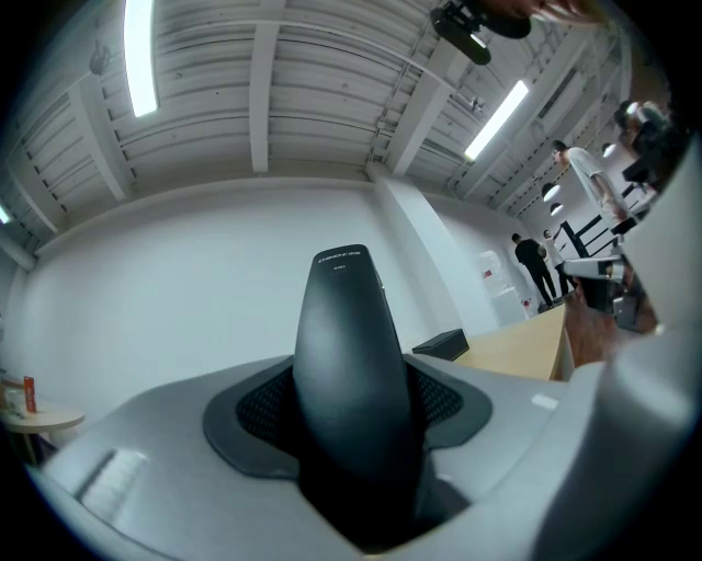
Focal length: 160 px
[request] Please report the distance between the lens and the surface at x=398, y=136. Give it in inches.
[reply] 61.5 inches.
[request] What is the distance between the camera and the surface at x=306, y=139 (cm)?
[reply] 145.6 centimetres.
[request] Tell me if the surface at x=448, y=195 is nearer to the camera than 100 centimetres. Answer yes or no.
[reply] No.
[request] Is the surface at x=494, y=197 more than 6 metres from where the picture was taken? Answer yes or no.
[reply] No.
